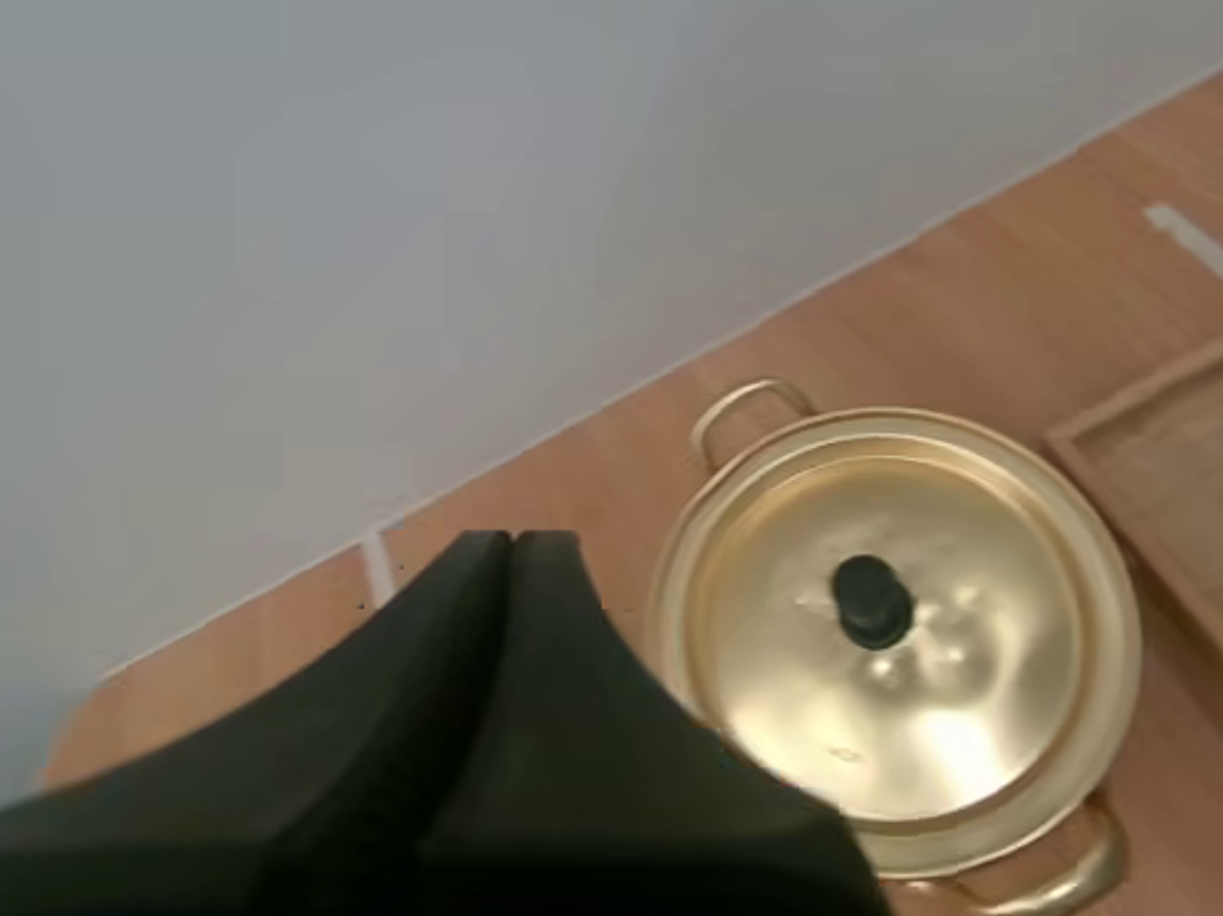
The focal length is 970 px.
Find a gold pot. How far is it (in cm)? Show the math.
Pixel: (899, 630)
Endpoints: (655, 588), (1131, 707)
Size in pixels = √((1131 − 655)² + (707 − 588)²) = 491 px
Actual size ≈ 16.6 cm
Distance from the camera = focal length × actual size / size in pixels = 970 × 16.6 / 491 = 32.8 cm
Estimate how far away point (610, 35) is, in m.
0.383
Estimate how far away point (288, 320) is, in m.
0.422
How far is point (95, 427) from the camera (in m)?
0.423
